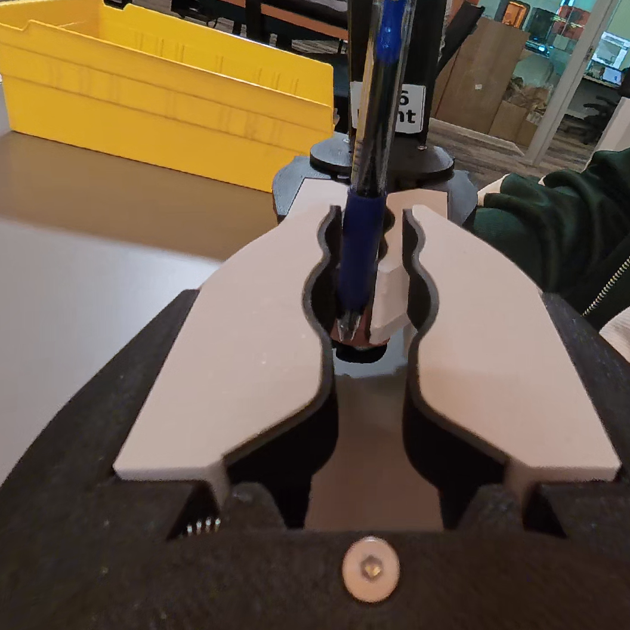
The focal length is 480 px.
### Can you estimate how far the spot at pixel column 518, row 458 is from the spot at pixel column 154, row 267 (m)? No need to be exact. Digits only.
0.31

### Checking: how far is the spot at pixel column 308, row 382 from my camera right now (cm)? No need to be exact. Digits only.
8

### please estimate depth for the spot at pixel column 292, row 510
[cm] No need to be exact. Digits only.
23

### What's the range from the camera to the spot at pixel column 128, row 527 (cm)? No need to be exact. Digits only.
7

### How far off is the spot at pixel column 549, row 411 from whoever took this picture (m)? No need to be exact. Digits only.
0.07

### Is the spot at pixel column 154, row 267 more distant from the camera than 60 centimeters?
Nope

